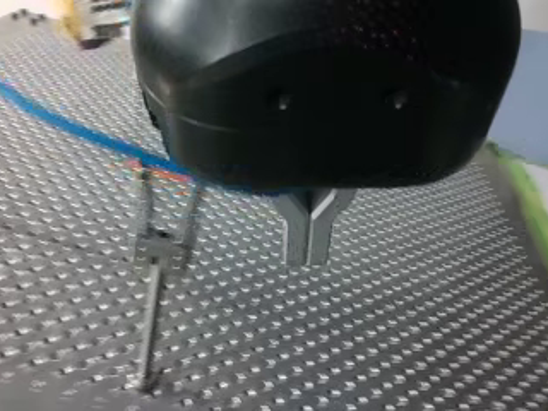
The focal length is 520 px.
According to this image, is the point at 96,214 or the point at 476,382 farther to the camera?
the point at 96,214

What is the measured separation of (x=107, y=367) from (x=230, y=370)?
8.4cm

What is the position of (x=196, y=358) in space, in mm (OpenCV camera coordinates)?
(-56, 110, 369)

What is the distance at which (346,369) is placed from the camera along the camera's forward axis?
1.305 ft

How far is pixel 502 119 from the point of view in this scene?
0.991 meters

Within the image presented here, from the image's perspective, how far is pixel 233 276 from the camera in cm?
45.2

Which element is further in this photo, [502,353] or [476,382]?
[502,353]

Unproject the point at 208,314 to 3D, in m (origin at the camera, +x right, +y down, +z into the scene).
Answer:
(-0.052, 0.086, 0.407)

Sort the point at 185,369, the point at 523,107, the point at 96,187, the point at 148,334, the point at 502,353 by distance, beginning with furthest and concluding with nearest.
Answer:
the point at 523,107, the point at 96,187, the point at 502,353, the point at 185,369, the point at 148,334

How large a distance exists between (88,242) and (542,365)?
405mm

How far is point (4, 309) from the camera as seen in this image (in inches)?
14.28

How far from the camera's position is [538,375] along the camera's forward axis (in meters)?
0.443

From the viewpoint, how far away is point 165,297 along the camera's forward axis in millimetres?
410

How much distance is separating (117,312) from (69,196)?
0.157 metres

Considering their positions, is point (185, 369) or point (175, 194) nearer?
point (185, 369)

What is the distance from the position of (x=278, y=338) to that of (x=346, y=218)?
0.707 ft

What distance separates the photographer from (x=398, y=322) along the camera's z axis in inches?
17.92

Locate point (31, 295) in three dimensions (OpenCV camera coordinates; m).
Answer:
(-0.178, 0.066, 0.379)

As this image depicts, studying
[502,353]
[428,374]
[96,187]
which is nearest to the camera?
[428,374]

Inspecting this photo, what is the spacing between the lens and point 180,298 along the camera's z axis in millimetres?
416

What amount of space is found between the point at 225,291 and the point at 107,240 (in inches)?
4.50

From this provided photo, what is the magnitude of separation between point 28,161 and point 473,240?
0.494 m

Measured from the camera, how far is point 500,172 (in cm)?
81.1
